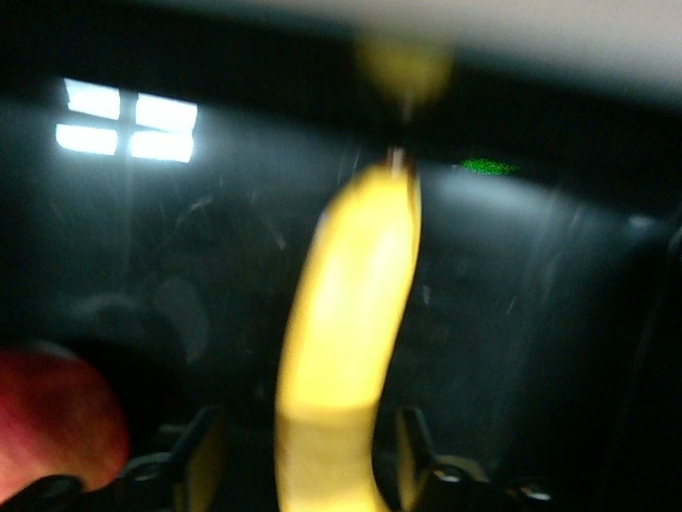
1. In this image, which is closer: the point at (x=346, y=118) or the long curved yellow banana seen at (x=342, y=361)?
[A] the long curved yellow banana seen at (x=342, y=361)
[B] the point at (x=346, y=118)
A
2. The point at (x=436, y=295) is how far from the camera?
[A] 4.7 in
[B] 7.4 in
B
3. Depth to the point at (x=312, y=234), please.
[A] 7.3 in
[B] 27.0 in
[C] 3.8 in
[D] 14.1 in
A
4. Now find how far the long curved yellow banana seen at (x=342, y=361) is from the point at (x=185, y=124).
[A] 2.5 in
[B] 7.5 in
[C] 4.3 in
C
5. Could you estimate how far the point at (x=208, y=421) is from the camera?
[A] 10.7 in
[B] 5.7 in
B
